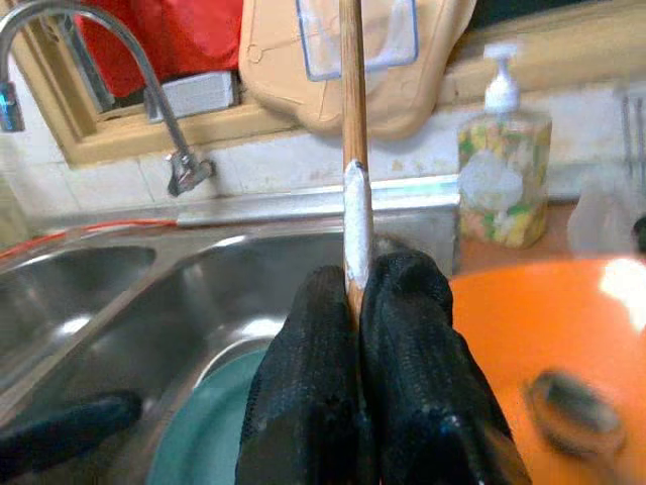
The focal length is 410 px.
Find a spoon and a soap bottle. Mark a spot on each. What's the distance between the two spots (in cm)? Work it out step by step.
Spoon: at (577, 421), depth ≈ 21.3 cm
Soap bottle: at (503, 149), depth ≈ 36.0 cm
Offset across the image ≈ 17.8 cm
Depth offset = 36.0 - 21.3 = 14.7 cm
Total distance = sqrt(offset across the image^2 + depth offset^2) = sqrt(17.8^2 + 14.7^2) = 23.1 cm
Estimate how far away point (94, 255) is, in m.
0.680
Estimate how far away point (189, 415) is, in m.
0.412
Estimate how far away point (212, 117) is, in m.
0.620
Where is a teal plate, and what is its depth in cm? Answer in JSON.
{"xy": [196, 454], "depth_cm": 39.1}
